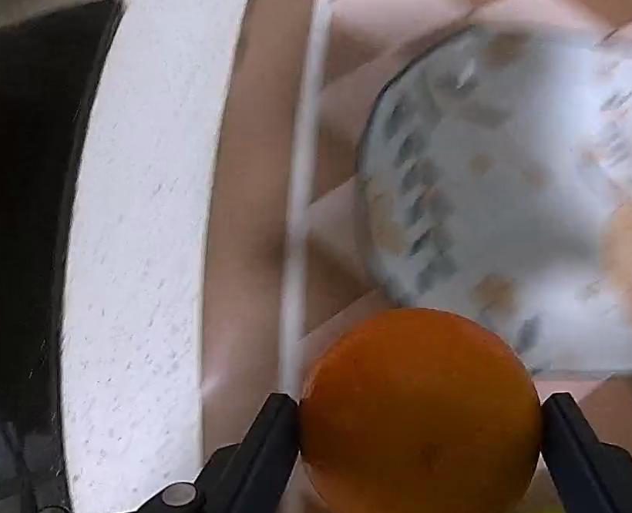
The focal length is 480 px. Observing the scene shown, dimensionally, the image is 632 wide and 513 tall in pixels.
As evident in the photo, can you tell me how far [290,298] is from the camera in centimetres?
24.0

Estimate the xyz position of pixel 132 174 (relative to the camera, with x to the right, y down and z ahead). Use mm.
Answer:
(-112, -49, 266)

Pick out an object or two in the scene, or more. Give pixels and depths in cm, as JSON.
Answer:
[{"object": "checkered mat", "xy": [384, 8], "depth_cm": 25.7}, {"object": "patterned plate", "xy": [569, 185], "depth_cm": 21.8}]

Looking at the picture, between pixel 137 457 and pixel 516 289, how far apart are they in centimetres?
22.6

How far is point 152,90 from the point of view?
27.3 centimetres

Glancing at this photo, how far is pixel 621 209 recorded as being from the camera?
211mm

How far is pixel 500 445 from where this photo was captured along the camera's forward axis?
9.4 centimetres

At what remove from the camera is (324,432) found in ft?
0.35

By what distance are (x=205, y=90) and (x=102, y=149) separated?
0.07 meters

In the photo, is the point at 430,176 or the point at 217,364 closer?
the point at 430,176

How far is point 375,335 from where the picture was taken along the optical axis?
0.11 metres

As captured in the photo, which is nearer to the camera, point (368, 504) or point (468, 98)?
point (368, 504)

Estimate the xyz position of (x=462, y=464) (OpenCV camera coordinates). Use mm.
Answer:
(31, 46, 94)

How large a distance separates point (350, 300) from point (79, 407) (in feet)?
0.58

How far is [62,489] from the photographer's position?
245 millimetres

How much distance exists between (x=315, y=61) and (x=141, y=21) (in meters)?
0.14

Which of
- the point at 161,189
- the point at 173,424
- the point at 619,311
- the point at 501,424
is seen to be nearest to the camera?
the point at 501,424

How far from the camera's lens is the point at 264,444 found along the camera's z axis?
90 millimetres
